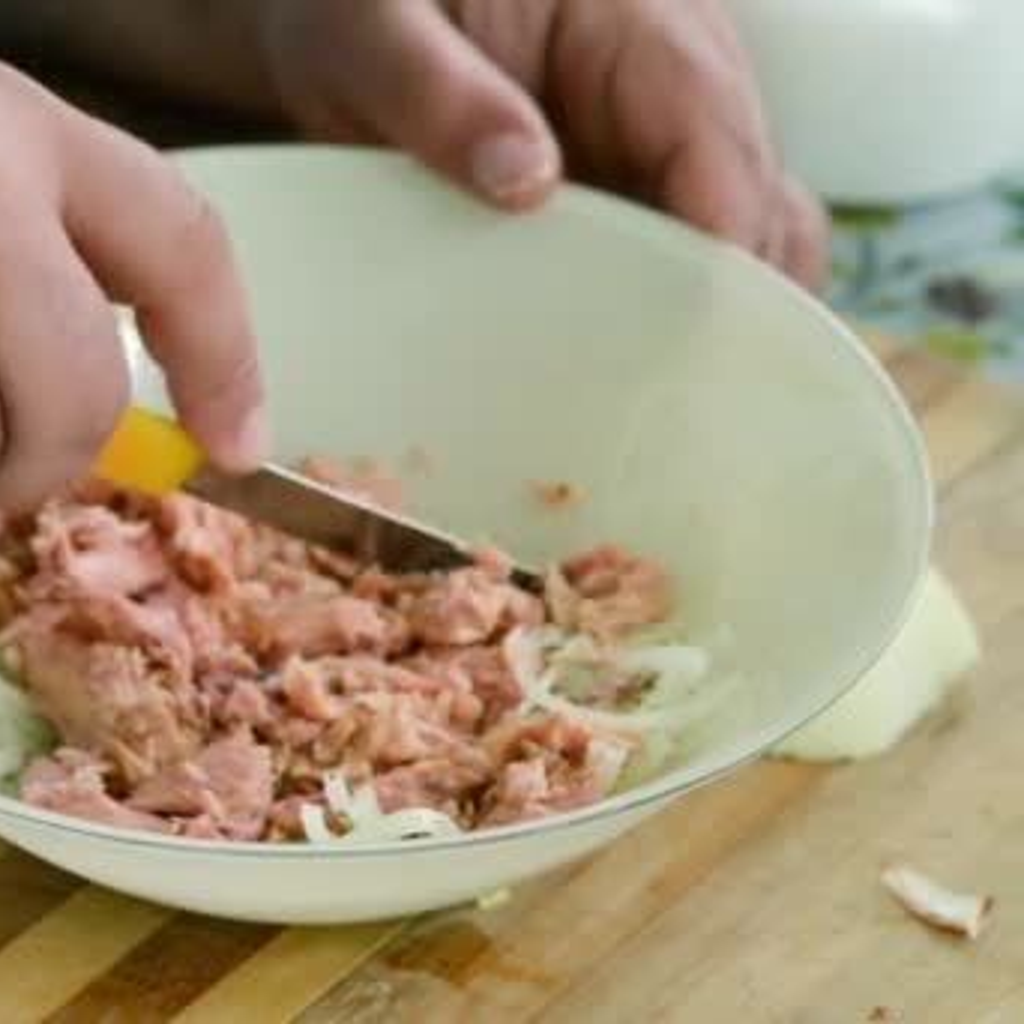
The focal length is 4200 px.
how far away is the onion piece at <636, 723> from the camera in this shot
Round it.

76 centimeters

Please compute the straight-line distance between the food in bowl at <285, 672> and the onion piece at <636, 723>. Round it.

6 centimeters

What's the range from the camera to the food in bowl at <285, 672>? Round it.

76 centimeters

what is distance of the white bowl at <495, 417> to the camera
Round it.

84 centimeters

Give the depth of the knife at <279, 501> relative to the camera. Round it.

79 centimeters

